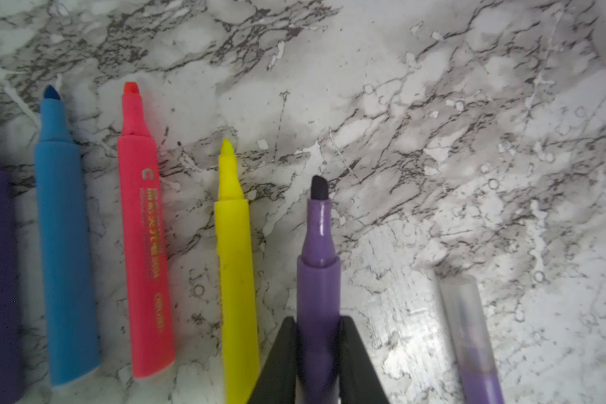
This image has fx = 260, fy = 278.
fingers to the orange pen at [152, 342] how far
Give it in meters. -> It's 0.070 metres.
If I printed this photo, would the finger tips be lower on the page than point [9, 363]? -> No.
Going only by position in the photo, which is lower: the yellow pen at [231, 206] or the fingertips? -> The fingertips are lower in the photo.
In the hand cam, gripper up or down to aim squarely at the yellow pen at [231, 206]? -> Camera frame says up.
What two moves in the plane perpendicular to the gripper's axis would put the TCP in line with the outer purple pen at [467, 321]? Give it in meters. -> Shift 0.071 metres right and 0.022 metres down.
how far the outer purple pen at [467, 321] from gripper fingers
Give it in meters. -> About 0.077 metres straight-line.
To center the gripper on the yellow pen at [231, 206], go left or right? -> Left, that's it.
